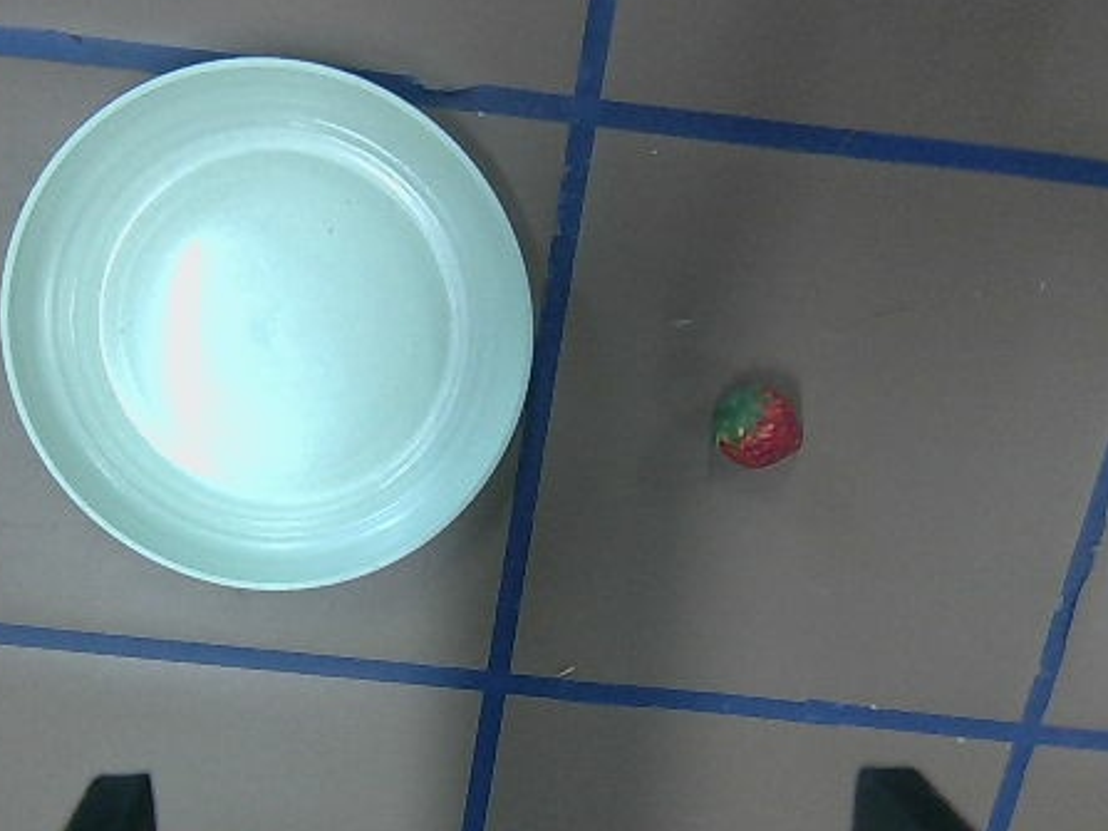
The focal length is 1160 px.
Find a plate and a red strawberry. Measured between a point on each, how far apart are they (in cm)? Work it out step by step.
Plate: at (268, 298), depth: about 44.4 cm
Red strawberry: at (754, 417), depth: about 44.1 cm
Gap in the image plane: about 19.1 cm
Depth gap = 44.4 - 44.1 = 0.3 cm
Distance = sqrt(gap in the image plane^2 + depth gap^2) = sqrt(19.1^2 + 0.3^2) = 19.1 cm
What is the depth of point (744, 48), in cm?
42.1
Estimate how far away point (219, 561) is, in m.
0.46
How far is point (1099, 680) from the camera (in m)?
0.51
